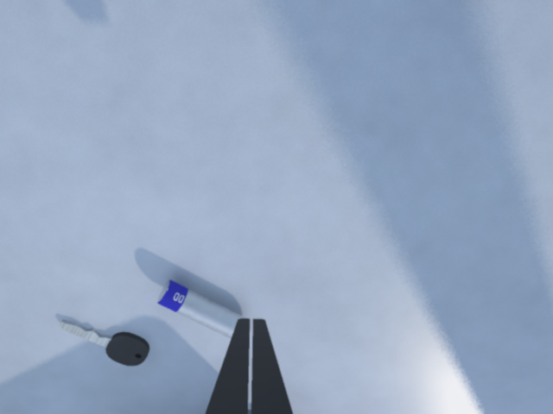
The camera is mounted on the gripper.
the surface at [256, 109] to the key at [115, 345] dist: 17 cm.
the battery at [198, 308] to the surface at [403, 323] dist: 12 cm.
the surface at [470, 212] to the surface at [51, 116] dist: 21 cm.
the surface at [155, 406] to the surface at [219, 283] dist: 12 cm.
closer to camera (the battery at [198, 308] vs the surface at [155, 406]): The battery at [198, 308].
